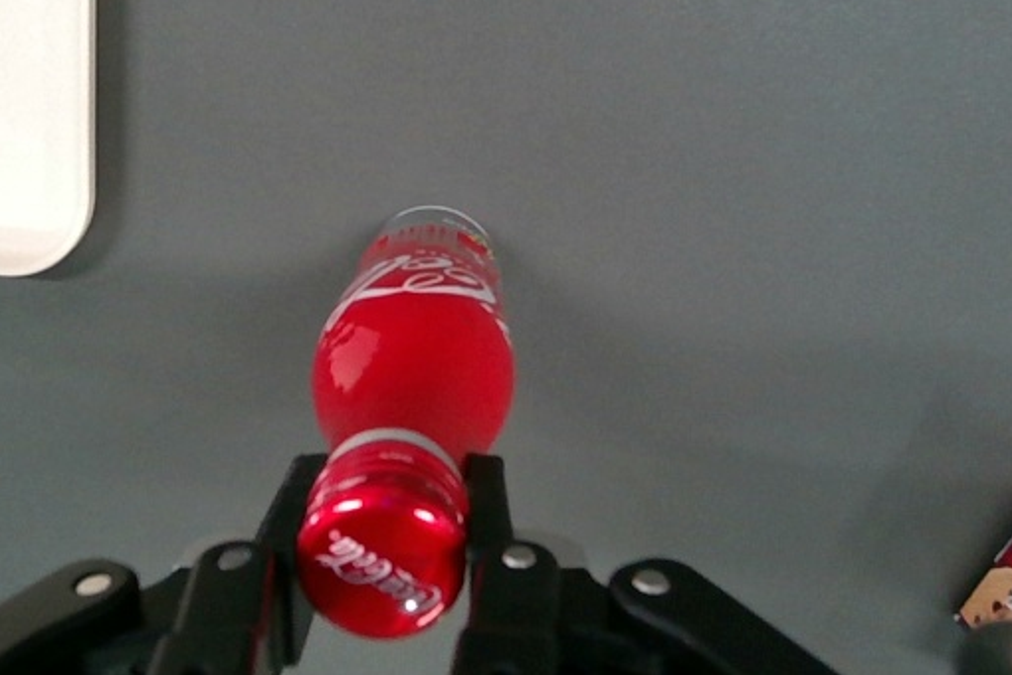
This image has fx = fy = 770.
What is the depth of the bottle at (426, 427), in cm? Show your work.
Actual size ≈ 4.2 cm
Endpoints: (314, 399), (489, 443)
Size in the image = √((489 − 314)² + (443 − 399)²) = 180 px
Depth = focal length × actual size / size in the image = 770 × 4.2 / 180 = 18.0 cm
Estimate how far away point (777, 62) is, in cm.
28.0
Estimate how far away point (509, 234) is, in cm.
29.6
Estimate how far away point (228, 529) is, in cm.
32.5
